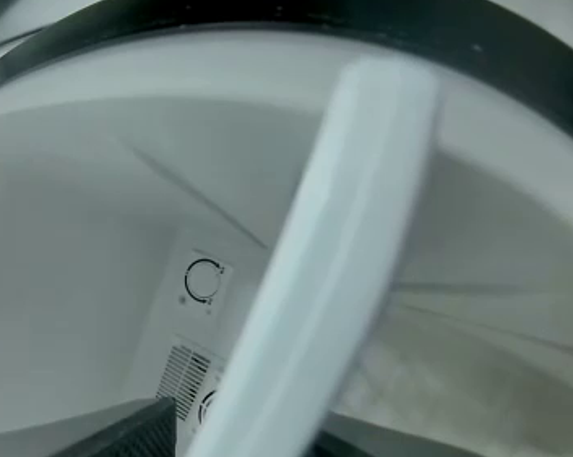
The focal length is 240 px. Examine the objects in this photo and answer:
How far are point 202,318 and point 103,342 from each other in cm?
10.1

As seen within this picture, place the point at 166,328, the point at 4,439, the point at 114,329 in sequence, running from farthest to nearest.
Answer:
1. the point at 166,328
2. the point at 114,329
3. the point at 4,439

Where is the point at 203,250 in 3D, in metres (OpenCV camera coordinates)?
(-0.080, 0.020, 0.230)

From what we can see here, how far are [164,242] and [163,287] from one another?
0.163 ft

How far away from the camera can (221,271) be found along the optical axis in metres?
0.225

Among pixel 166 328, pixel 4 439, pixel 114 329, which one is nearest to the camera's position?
pixel 4 439

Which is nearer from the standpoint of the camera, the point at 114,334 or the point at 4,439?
the point at 4,439

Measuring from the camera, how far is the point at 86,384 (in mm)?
144

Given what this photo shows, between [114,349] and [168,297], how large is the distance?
78mm

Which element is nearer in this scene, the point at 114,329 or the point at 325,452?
the point at 325,452

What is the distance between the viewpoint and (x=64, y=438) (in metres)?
0.033

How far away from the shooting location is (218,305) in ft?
0.721

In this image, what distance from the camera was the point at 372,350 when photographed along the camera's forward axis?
197mm

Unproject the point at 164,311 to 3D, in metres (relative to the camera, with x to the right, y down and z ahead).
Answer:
(-0.125, 0.086, 0.222)

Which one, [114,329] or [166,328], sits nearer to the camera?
[114,329]

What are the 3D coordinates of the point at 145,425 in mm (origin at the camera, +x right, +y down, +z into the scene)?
(-46, 69, 57)

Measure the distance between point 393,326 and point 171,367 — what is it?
222 millimetres

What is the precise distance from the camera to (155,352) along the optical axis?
0.701 feet

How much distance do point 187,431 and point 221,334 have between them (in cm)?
12.8

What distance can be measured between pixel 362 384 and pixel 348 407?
2.6 cm

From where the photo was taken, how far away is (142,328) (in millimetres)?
212

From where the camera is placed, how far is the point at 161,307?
223mm

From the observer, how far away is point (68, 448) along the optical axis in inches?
1.20
